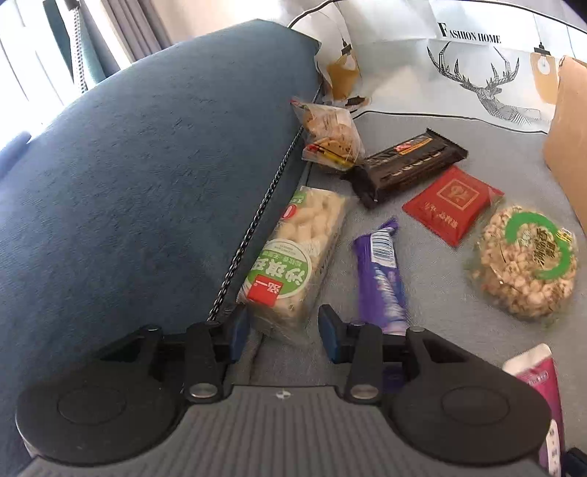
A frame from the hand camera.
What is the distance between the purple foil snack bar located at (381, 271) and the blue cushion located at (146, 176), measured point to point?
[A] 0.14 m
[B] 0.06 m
A
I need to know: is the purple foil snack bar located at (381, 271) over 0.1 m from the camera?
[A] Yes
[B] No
A
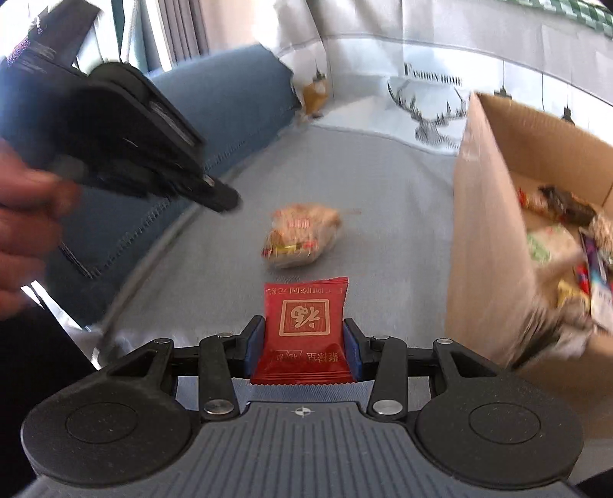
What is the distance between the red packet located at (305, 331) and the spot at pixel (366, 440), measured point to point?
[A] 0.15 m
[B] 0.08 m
B
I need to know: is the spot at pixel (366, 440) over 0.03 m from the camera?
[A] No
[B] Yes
B
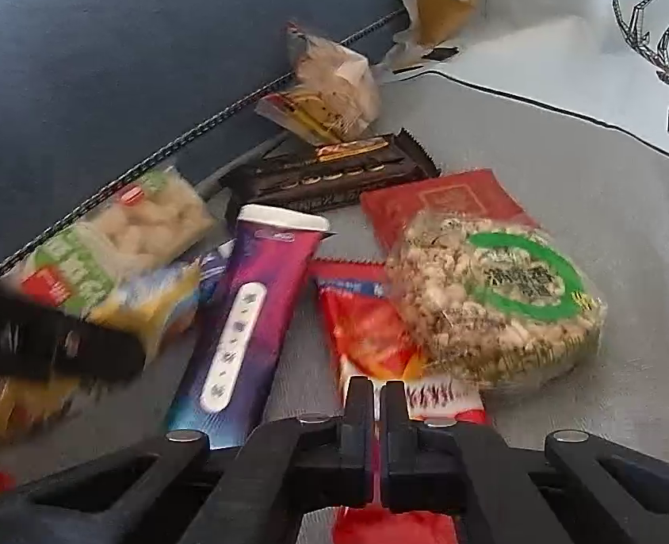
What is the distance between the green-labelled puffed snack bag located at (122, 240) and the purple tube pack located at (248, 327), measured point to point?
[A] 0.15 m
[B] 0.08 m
B
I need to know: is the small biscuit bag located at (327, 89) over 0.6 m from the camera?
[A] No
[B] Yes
A
